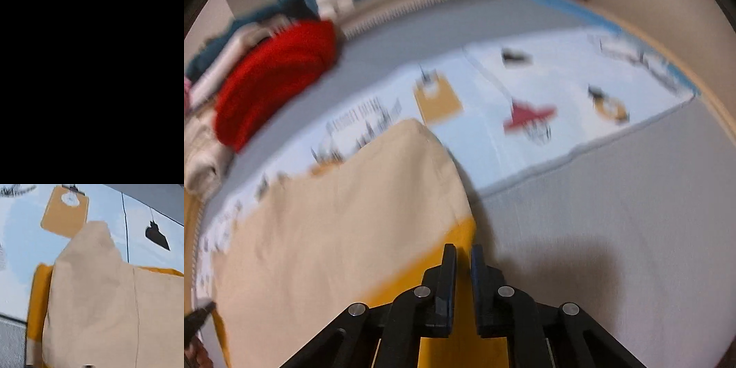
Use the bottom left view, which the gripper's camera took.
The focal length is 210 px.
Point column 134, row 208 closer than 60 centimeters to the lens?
yes

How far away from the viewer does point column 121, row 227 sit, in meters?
0.305 meters, roughly.

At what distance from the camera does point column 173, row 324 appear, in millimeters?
The camera is 216 millimeters from point column 173, row 324.

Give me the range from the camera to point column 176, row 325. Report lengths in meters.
It's roughly 0.217 meters from the lens.

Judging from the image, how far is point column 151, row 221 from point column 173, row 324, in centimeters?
The distance is about 21.3 centimeters.

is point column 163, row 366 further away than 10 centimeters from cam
yes

